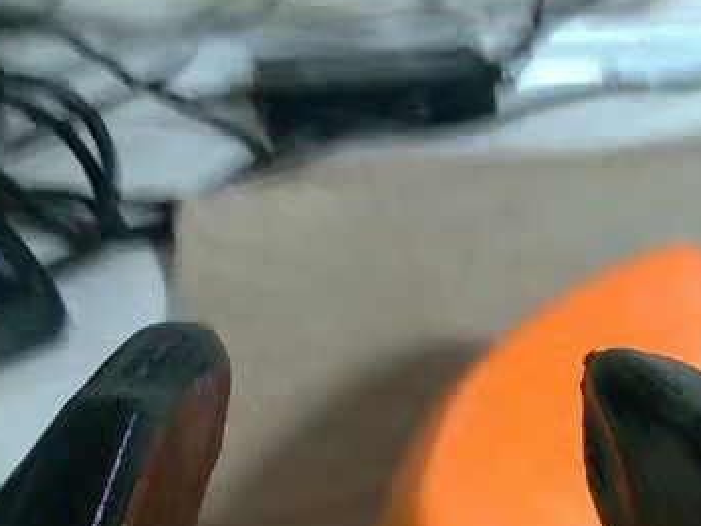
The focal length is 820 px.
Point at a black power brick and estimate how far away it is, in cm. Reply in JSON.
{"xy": [312, 100], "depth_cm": 43.6}
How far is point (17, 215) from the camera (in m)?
0.344
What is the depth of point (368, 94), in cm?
43.9
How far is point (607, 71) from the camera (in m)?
0.501
